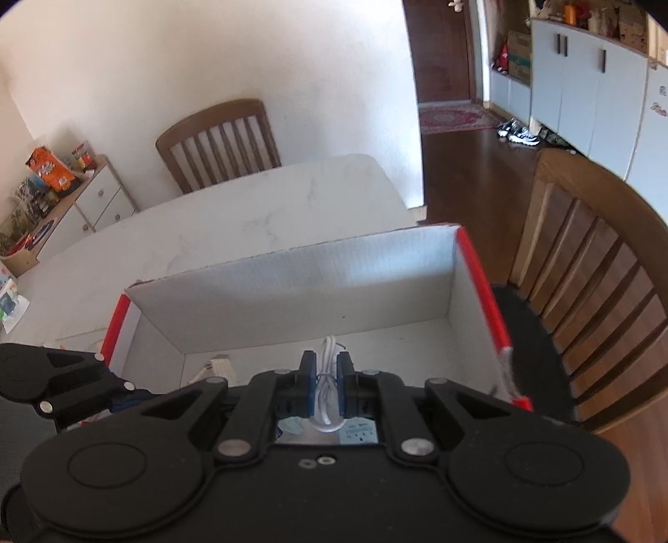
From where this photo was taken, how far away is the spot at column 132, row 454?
Its depth is about 4.6 cm.
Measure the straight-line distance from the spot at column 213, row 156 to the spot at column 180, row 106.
I'd say 24.9 cm.
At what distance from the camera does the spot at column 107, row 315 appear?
It's about 38.3 cm away.
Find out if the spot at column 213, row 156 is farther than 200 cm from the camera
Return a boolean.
false
